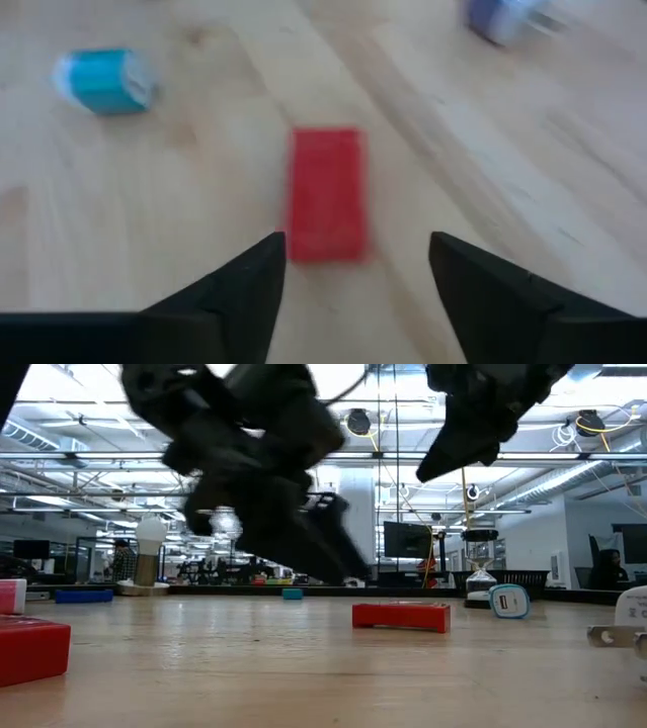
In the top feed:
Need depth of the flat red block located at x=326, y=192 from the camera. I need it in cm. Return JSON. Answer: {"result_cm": 13.5}
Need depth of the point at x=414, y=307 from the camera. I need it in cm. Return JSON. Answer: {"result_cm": 12.6}
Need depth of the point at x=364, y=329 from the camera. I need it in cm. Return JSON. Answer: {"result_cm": 12.4}
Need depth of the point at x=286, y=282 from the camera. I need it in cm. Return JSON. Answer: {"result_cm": 13.5}
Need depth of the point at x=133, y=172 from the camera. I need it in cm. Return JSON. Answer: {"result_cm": 16.9}
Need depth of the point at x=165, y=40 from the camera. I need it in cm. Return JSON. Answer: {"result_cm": 21.6}
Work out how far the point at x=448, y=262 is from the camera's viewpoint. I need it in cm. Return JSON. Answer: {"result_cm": 9.3}
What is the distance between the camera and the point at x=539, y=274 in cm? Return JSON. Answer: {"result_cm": 12.8}
